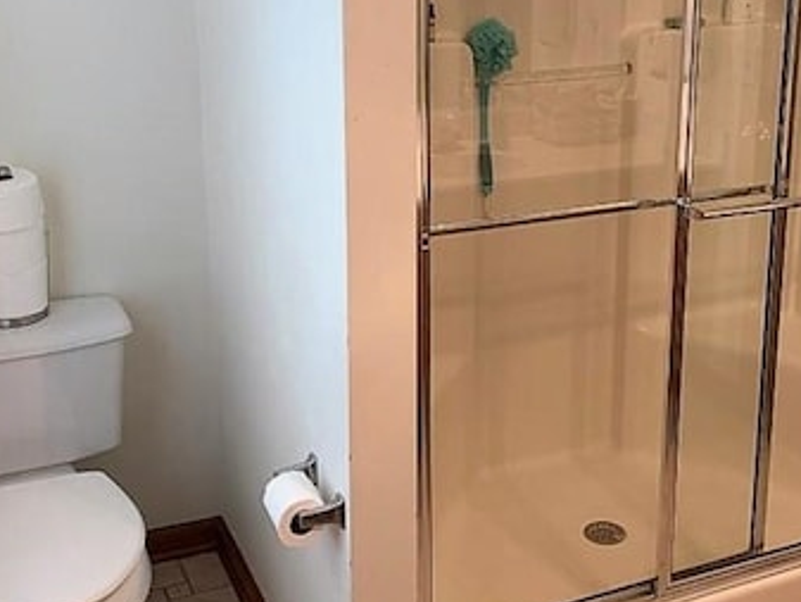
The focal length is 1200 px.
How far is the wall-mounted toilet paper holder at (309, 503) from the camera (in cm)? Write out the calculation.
Endpoints: (305, 457), (344, 527)
Real size: about 13.4 cm
Size in the image = sqrt((344 - 305)^2 + (527 - 457)^2) = 80 px
Depth = focal length * real size / size in the image = 1200 * 13.4 / 80 = 201.0 cm
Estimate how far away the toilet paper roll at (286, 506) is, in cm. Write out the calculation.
Endpoints: (277, 473), (310, 538)
Real size: about 12.2 cm
Size in the image = sqrt((310 - 277)^2 + (538 - 473)^2) = 73 px
Depth = focal length * real size / size in the image = 1200 * 12.2 / 73 = 200.5 cm
